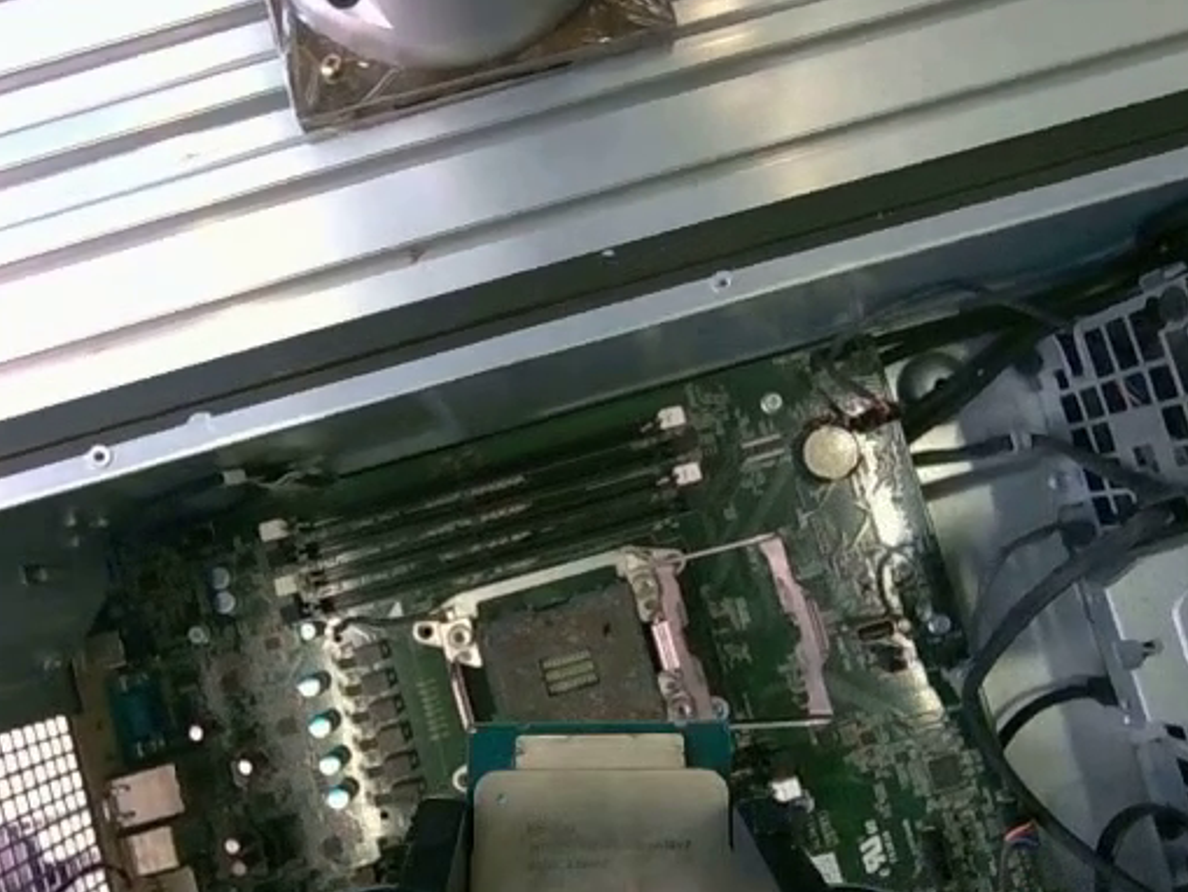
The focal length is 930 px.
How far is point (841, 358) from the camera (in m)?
0.342
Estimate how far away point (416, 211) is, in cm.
37.8
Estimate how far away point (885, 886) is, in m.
0.330
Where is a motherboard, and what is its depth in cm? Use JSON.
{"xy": [706, 547], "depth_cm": 34.0}
